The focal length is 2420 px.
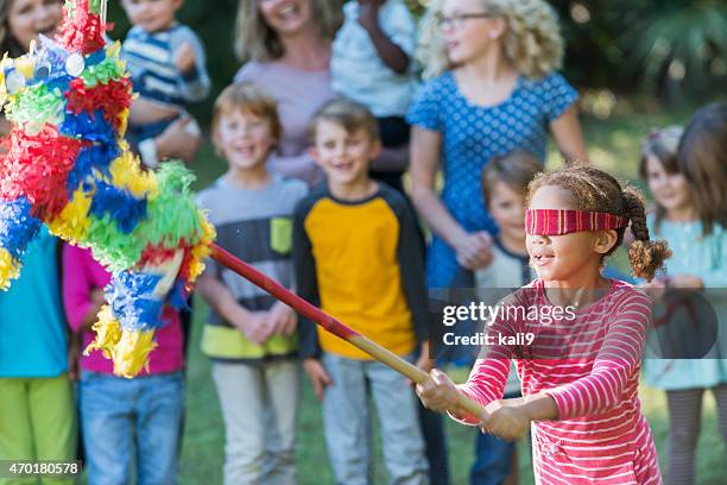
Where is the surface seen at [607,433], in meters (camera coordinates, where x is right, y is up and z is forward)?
(0.42, -0.33, 4.14)

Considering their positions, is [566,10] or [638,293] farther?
[566,10]

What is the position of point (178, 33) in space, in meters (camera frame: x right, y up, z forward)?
(-0.54, 0.60, 7.02)

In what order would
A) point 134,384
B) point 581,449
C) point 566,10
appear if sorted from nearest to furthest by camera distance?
1. point 581,449
2. point 134,384
3. point 566,10

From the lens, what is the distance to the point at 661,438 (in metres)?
7.79

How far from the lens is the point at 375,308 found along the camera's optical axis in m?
6.31

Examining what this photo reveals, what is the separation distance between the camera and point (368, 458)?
21.1ft

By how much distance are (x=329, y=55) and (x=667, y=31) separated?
1160 cm

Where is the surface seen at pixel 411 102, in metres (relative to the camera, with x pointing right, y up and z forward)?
(0.14, 0.40, 6.97)

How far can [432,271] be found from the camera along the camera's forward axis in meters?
6.63

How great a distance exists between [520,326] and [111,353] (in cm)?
72

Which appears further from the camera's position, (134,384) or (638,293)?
(134,384)

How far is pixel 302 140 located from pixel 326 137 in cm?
61

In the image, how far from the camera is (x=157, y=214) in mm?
3992

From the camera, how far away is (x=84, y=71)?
3878mm

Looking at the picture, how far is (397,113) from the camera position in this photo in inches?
276

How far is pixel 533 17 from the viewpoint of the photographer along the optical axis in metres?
6.69

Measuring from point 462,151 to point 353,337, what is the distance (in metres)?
2.71

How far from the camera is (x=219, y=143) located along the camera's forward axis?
21.9 ft

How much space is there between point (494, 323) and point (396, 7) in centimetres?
289

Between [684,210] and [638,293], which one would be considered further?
[684,210]

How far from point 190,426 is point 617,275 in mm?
3188

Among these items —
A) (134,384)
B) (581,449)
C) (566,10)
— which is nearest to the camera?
(581,449)
